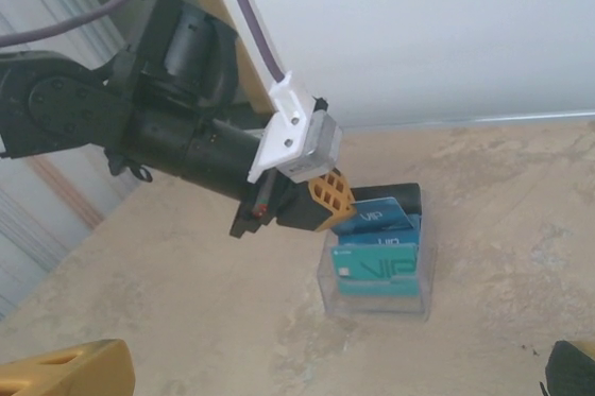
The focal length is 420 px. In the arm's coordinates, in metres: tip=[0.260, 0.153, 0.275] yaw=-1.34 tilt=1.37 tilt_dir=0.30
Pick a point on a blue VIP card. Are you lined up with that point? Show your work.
Blue VIP card: at (376, 214)
Where the gripper would land if lowered straight down: below the image
Error right in the image ≈ -0.023 m
Error up in the image ≈ 0.252 m
Image right, in the arm's axes = (cos(yaw), sin(yaw)) = (cos(-1.34), sin(-1.34)) = (0.229, -0.973)
Image up, in the arm's axes = (-sin(yaw), cos(yaw)) = (0.973, 0.229)
Move = error right * image right + error up * image up = -0.023 * (0.229, -0.973) + 0.252 * (0.973, 0.229) = (0.240, 0.080) m
Goal = tip + move = (0.260, 0.153) + (0.240, 0.080) = (0.500, 0.233) m
Length of the move = sqrt(0.240^2 + 0.080^2) = 0.253 m
Lined up (within 0.02 m)? 0.253 >= 0.02, so no
